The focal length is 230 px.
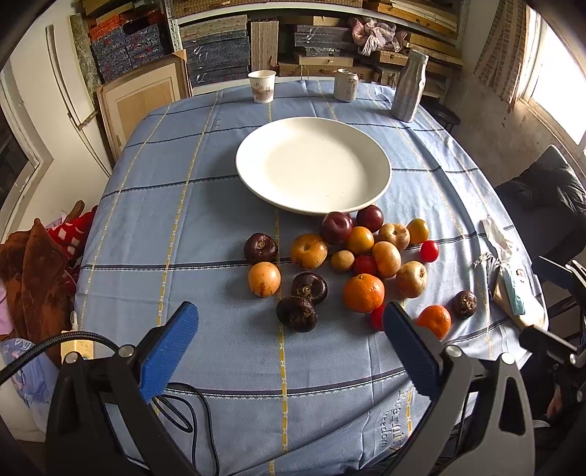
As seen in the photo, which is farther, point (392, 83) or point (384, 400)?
point (392, 83)

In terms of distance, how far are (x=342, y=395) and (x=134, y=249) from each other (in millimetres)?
354

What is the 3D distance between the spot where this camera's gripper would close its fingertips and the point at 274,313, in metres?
0.136

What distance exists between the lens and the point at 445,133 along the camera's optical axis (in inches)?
18.11

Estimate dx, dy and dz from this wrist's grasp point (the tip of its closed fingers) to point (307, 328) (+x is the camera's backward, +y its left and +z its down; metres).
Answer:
(-0.097, -0.019, 0.058)

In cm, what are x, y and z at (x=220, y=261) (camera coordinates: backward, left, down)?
(-29.0, 9.2, 2.7)

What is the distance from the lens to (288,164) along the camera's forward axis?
1.218 ft

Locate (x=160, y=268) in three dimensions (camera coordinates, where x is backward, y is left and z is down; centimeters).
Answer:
(-28.2, 18.4, 3.8)

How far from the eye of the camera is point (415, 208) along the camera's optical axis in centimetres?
33.8

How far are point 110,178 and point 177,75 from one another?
1.007 m

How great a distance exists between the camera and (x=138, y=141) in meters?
0.438

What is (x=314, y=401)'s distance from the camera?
0.660 ft

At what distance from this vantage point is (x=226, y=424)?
0.183 meters

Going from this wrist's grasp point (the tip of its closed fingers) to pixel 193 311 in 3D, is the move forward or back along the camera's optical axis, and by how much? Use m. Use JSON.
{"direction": "back", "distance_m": 0.025}

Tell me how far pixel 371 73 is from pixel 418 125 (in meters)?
1.047

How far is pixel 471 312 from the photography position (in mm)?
226

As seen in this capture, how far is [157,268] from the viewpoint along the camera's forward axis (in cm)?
28.1

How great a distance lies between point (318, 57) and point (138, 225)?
4.522ft

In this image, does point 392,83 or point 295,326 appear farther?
point 392,83

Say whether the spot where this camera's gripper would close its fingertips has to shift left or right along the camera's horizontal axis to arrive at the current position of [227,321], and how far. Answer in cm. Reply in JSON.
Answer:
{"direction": "left", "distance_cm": 7.3}

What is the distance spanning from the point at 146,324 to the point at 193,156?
0.326m

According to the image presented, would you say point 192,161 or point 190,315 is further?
point 192,161

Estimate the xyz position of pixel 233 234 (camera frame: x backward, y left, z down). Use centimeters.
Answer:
(-31.2, 8.0, -1.1)

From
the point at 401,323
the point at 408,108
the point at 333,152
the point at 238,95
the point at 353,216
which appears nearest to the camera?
the point at 401,323

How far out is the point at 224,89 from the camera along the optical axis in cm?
56.1

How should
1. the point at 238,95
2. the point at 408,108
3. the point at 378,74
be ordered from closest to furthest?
the point at 408,108 < the point at 238,95 < the point at 378,74

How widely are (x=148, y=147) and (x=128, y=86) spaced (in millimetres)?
1050
